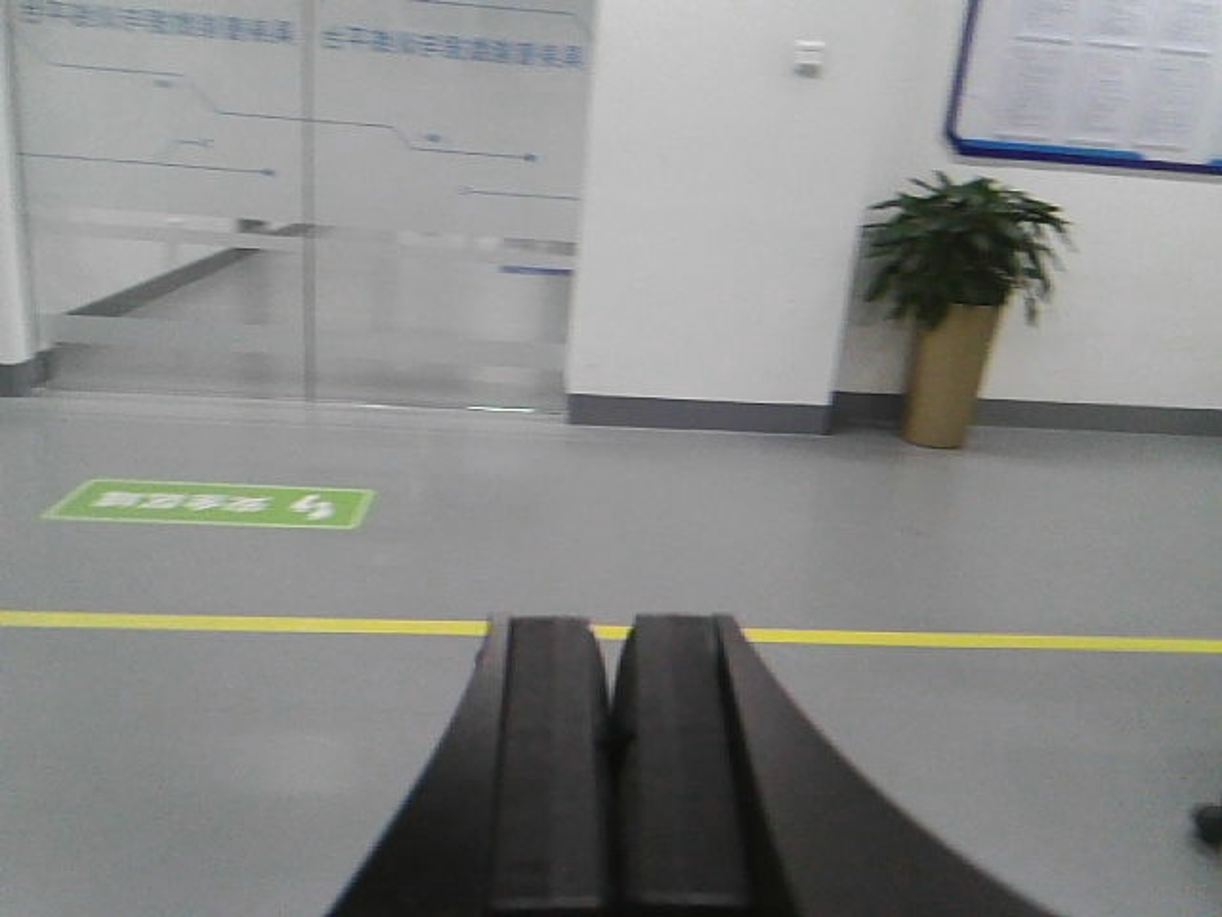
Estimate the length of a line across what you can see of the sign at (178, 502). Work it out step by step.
True span ≈ 76.2 cm
Endpoints: (60, 498), (369, 509)
Apparent span = √((369 - 60)² + (509 - 498)²) = 309 px
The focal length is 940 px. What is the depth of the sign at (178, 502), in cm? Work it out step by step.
Distance from the camera = focal length · true span / apparent span = 940 · 76.2 / 309 = 231.8 cm
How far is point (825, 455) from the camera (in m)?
3.19
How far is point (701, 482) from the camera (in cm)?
284.7
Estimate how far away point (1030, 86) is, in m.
3.32
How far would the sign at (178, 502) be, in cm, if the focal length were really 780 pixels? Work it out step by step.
Distance from the camera = focal length · true span / apparent span = 780 · 76.2 / 309 = 192.3 cm
